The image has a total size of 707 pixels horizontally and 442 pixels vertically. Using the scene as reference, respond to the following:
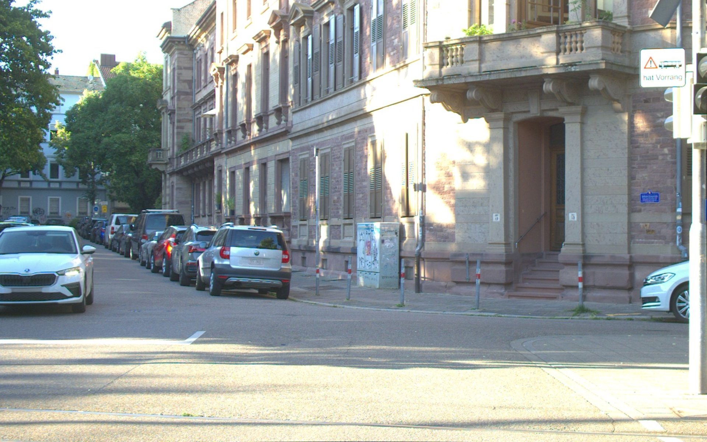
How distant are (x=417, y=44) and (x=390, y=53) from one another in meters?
2.42

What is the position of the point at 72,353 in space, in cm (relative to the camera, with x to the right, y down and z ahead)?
(-325, 159, 1470)

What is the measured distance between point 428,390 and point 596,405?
5.40ft

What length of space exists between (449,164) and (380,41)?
20.8ft

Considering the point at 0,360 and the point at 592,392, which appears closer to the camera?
the point at 592,392

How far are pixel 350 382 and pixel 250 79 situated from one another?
4170 cm

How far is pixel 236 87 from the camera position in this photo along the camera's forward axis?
56767 mm

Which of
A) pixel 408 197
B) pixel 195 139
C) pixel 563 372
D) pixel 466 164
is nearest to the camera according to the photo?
pixel 563 372

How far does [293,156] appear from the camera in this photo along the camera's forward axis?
44221 millimetres

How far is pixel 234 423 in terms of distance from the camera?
32.2 ft

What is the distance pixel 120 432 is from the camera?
909cm

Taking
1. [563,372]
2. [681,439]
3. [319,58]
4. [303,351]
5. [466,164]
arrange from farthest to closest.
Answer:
[319,58] → [466,164] → [303,351] → [563,372] → [681,439]

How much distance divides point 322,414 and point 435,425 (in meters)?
0.98

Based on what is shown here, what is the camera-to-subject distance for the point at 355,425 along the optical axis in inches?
381

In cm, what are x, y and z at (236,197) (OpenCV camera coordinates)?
(-504, -83, 5574)

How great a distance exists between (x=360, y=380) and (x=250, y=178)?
40667 millimetres

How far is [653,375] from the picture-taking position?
43.9 ft

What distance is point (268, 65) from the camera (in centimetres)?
4923

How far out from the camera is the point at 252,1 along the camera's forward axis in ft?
174

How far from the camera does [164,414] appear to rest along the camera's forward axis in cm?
998

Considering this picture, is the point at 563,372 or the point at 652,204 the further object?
the point at 652,204

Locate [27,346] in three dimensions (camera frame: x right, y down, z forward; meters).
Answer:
(-4.04, 1.61, 15.74)

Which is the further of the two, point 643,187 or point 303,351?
point 643,187
